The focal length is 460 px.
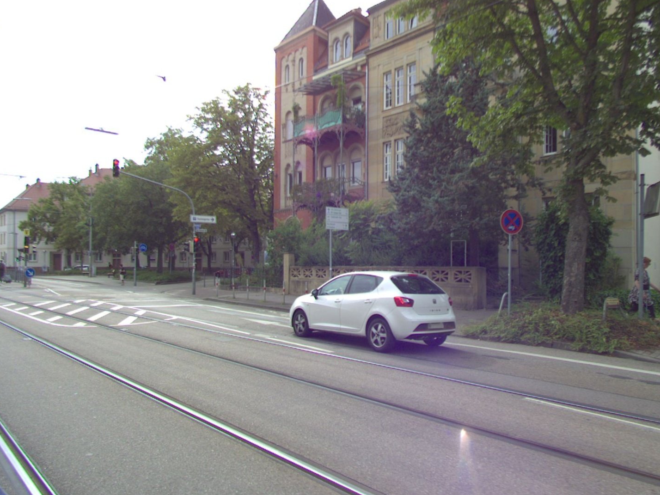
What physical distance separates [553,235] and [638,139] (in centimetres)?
416

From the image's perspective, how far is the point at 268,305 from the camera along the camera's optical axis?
59.7 ft

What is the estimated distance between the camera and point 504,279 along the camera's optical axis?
62.9 ft

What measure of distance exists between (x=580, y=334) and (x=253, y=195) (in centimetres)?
3323

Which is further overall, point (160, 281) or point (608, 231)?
point (160, 281)

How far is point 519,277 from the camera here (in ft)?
66.1

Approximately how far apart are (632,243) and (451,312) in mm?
13572

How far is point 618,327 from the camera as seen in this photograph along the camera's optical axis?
9.07 m

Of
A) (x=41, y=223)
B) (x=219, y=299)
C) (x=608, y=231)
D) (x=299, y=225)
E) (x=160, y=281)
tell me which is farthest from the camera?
(x=41, y=223)

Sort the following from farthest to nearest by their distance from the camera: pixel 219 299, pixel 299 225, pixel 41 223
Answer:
pixel 41 223 > pixel 299 225 > pixel 219 299

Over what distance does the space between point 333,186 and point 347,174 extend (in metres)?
2.37

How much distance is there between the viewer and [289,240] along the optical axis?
77.9 feet

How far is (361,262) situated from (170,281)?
90.2 ft

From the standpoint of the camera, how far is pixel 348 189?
2844 centimetres

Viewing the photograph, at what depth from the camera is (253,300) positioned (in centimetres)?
2084

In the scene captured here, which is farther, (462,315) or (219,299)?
(219,299)

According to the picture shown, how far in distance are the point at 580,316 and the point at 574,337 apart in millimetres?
543

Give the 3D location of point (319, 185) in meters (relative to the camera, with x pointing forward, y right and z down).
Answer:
(27.27, -0.59, -3.57)

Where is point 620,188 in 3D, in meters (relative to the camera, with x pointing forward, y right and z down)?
(17.44, 11.29, -2.22)

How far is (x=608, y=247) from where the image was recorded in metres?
12.7

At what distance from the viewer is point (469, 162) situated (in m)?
16.4

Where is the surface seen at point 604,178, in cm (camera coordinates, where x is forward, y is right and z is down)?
(961, 586, -143)
